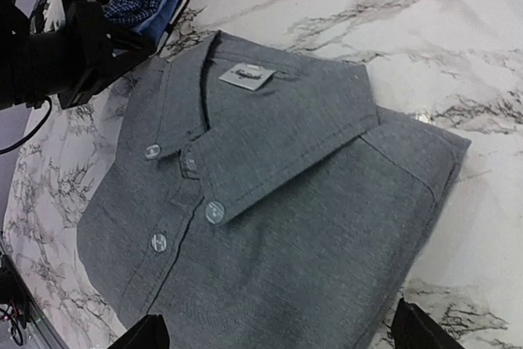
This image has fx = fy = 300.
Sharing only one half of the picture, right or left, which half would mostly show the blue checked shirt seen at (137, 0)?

left

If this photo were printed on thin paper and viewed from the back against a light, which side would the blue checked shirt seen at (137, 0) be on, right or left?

right

